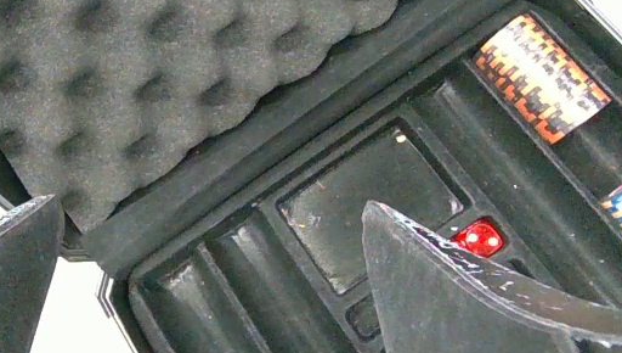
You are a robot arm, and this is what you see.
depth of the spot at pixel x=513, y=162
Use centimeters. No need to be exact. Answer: 33 cm
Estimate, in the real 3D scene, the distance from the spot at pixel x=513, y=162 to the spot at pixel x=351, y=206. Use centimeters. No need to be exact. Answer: 10 cm
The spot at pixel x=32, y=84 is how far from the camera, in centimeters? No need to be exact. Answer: 24 cm
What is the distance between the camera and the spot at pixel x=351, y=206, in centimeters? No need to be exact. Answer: 33 cm
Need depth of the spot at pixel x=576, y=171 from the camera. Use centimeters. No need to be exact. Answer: 33 cm
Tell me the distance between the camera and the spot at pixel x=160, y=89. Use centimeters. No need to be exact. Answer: 27 cm
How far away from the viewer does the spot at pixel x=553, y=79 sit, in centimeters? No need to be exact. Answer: 31 cm
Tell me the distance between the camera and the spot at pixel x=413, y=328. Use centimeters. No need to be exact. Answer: 11 cm
